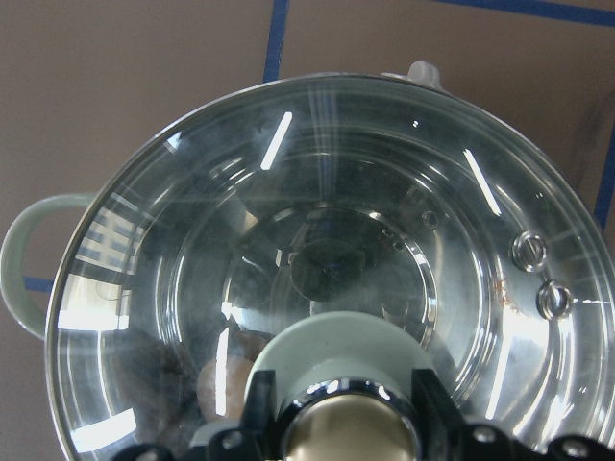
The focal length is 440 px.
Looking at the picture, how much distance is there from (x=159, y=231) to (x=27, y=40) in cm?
19.1

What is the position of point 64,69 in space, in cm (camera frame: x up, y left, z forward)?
(10.8, 17.0, 30.3)

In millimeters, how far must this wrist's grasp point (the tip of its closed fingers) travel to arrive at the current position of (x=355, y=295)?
127

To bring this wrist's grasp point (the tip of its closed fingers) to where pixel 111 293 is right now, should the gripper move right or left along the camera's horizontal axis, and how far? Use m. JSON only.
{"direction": "left", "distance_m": 0.107}

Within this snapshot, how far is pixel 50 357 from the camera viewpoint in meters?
0.185

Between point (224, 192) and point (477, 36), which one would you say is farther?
point (477, 36)

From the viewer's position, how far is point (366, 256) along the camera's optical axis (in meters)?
0.281

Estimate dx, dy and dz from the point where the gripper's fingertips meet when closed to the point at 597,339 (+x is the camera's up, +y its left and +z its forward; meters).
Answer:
(0.011, -0.113, 0.033)

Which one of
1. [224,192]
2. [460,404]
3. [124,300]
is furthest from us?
[460,404]

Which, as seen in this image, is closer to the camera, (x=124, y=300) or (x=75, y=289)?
(x=75, y=289)

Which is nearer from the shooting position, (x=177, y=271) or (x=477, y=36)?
(x=177, y=271)

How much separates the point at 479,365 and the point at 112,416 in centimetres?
19.8

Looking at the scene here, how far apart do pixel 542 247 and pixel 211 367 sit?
0.631 feet

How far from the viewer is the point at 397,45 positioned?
29.5 centimetres

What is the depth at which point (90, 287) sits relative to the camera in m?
0.200

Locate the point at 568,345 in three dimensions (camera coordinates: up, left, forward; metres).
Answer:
(-0.056, -0.120, 0.209)

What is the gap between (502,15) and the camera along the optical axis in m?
0.291

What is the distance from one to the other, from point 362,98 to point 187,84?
15.3 centimetres

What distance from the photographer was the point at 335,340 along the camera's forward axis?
0.154 metres

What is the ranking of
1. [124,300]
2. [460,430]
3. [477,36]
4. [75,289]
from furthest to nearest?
[477,36] → [124,300] → [75,289] → [460,430]

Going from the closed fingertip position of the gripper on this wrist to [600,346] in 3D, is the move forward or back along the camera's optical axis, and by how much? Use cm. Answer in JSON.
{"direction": "forward", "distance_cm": 3.1}

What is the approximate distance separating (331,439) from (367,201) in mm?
166

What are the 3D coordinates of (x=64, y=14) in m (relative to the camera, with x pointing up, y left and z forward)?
(0.144, 0.168, 0.299)

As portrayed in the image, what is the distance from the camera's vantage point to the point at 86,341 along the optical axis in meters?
0.198

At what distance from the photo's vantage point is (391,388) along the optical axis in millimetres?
132

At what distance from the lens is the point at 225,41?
0.978 feet

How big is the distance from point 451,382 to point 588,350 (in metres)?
0.092
